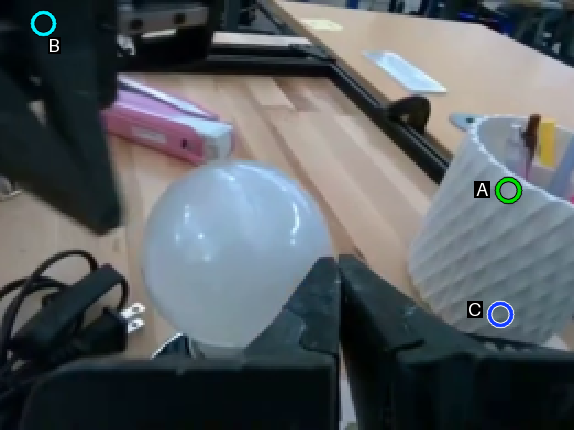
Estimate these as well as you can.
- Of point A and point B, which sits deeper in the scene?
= point A
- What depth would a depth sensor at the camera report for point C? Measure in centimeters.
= 23.7
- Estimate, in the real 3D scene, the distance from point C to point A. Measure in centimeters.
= 8.3
